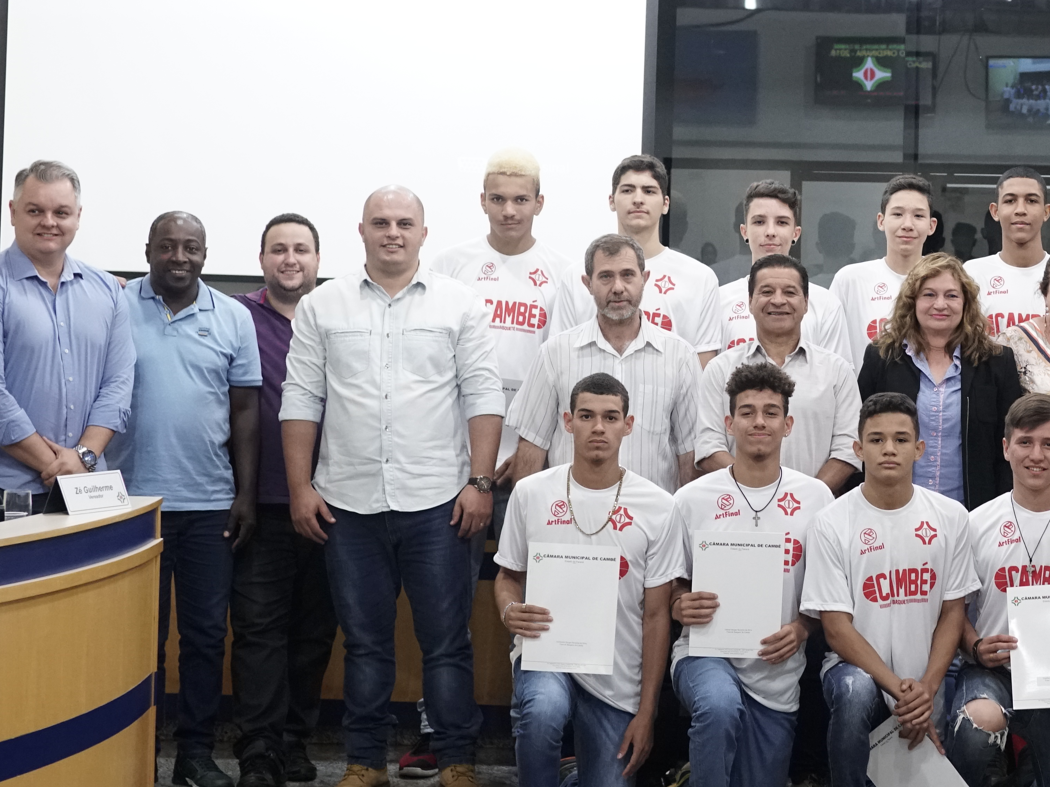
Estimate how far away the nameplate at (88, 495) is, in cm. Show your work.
Edge pixels: (61, 495), (126, 488)
Actual span ≈ 16.0 cm
Apparent span = √((126 − 61)² + (495 − 488)²) = 65 px
Focal length ≈ 2790 px
Distance = focal length × actual span / apparent span = 2790 × 16.0 / 65 = 686.8 cm
